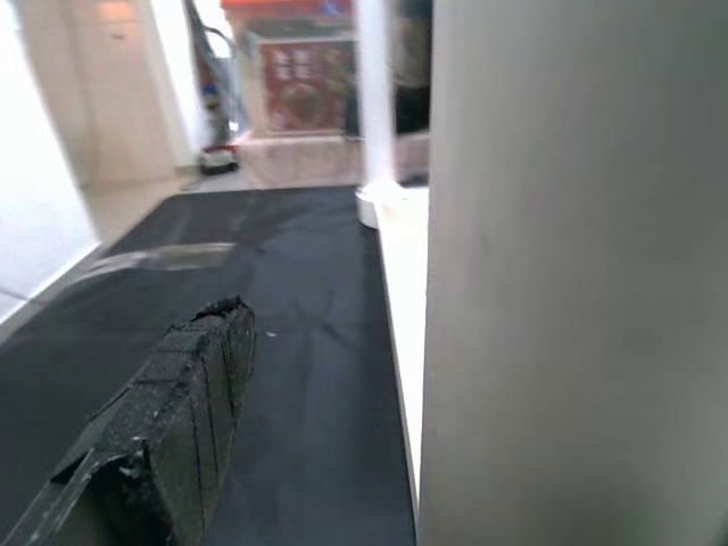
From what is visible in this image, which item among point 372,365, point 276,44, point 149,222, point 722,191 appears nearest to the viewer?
point 722,191

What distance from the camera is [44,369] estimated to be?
354mm

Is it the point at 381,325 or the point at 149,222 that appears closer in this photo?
the point at 381,325

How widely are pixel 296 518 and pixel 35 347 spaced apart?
28.2 centimetres

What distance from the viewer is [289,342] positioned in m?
0.364

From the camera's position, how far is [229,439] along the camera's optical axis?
0.082 metres

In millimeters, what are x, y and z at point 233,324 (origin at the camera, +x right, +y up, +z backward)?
(-26, -11, -92)

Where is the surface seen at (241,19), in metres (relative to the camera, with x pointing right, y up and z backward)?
(-0.256, 0.522, -0.966)

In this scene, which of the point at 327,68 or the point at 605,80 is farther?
the point at 327,68

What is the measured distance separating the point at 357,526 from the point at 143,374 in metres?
0.196

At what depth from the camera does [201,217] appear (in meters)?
0.611

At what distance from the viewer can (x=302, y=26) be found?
959mm

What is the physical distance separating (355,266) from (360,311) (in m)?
0.079

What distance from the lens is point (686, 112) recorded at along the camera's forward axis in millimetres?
67

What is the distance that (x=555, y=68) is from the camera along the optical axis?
0.072m

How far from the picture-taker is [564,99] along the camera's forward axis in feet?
0.238

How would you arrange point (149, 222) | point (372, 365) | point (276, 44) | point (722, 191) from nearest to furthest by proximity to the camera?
1. point (722, 191)
2. point (372, 365)
3. point (149, 222)
4. point (276, 44)

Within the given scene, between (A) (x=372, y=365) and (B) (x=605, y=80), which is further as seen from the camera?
(A) (x=372, y=365)

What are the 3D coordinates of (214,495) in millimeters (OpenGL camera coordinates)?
(-24, -37, -75)

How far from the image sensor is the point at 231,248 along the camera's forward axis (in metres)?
0.518

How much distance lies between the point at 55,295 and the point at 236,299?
44.5cm

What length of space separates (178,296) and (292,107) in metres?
0.714

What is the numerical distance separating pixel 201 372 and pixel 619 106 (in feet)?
0.253
